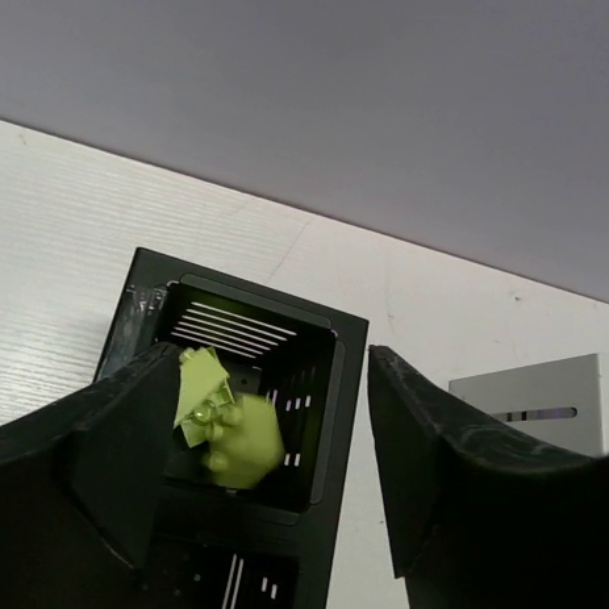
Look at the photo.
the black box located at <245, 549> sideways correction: left by 1.1 centimeters
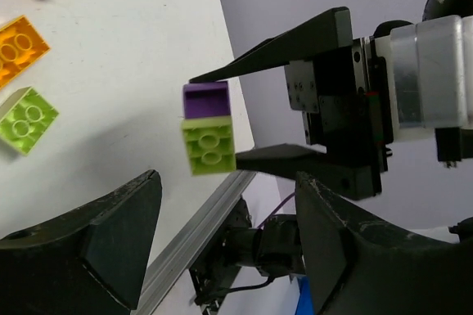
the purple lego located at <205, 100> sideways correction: left by 1.8 centimeters
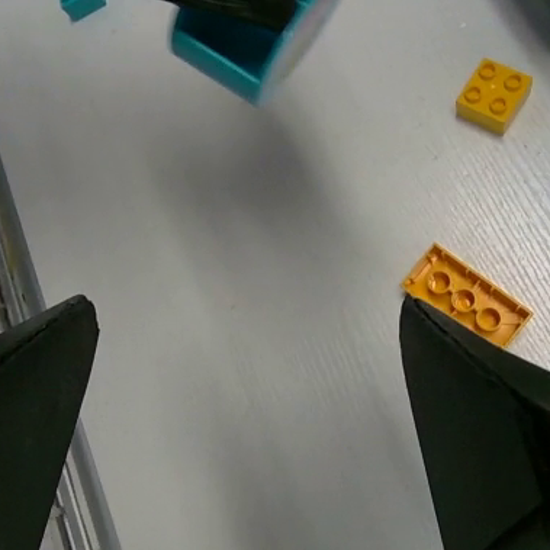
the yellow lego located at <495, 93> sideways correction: right by 13.5 centimeters
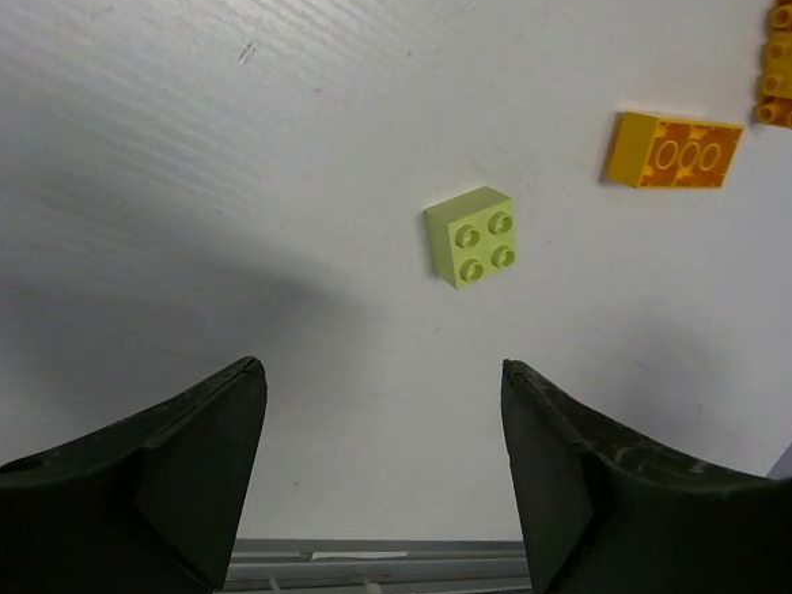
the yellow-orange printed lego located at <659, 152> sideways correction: right by 12.3 centimeters
